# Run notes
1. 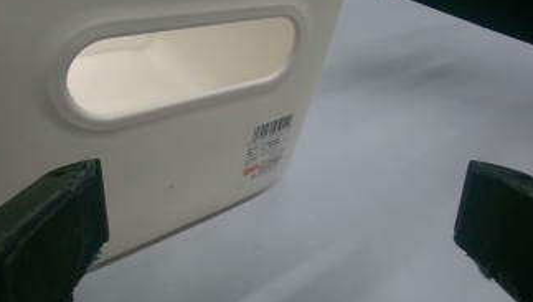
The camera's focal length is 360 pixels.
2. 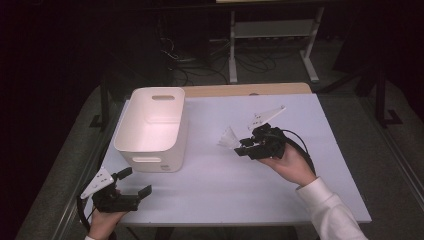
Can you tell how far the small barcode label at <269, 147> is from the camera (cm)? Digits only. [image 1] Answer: 19.4
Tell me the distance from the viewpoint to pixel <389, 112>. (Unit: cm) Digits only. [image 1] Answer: 32.5
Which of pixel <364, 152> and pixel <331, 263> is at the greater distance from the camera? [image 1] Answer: pixel <364, 152>
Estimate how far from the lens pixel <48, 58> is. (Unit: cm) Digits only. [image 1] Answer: 9.5
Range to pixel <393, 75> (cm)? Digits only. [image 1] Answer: 38.7
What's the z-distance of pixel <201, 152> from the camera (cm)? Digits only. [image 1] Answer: 16.1
